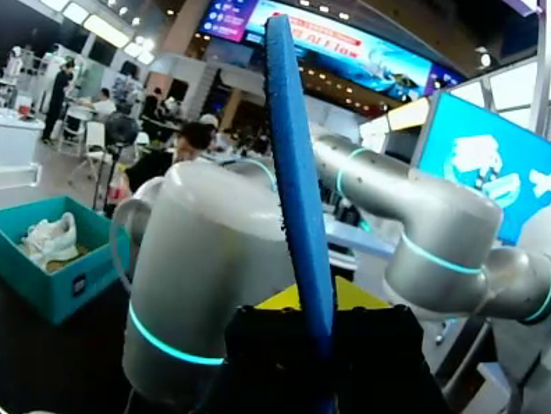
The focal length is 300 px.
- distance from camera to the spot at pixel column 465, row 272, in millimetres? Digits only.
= 304
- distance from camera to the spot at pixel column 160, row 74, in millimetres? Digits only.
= 6800
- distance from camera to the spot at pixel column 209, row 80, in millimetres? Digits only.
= 6887
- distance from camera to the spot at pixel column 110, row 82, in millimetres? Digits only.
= 5941
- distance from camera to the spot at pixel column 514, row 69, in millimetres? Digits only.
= 2237
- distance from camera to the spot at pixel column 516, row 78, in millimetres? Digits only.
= 2262
